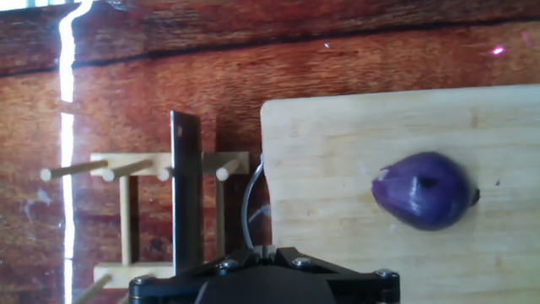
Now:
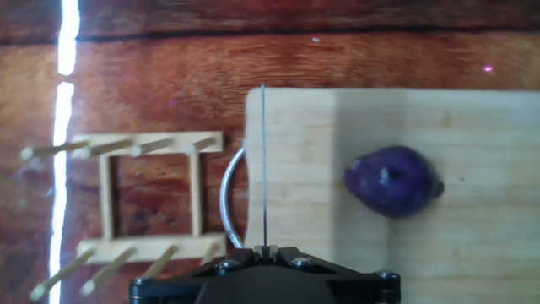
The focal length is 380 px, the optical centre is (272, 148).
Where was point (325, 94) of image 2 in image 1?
[342, 101]
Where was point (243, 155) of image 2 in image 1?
[262, 172]
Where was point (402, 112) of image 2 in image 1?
[427, 115]
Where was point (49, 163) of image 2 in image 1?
[56, 196]
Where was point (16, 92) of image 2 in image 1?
[18, 124]
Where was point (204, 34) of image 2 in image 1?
[210, 48]
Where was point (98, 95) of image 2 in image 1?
[103, 121]
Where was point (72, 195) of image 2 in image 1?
[82, 228]
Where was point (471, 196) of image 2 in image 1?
[509, 200]
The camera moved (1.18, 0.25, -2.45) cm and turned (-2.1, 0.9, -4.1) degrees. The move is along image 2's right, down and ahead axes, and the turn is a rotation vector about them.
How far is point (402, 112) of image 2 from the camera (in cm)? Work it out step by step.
In image 1: (427, 115)
Lens distortion: small
With the camera's turn undone = (427, 115) rotated by (2.1, -0.9, 4.1) degrees = (423, 112)
Parallax in x = 423 - 402 = 21 px
Pixels from centre = 423 - 272 = 151 px
Depth = (focal length × move right - pixels from centre × move ahead) / parallax = (380 × 1.18 - 151 × (-2.45)) / 21 = (448.4 - (-369.95)) / 21 = 818.35 / 21 = 39.0 cm
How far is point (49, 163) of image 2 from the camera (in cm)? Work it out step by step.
In image 1: (56, 196)
Lens distortion: small
With the camera's turn undone = (56, 196) rotated by (2.1, -0.9, 4.1) degrees = (46, 166)
Parallax in x = 46 - 49 = -3 px, too small to triangulate
Estimated depth ≈ 41.5 cm
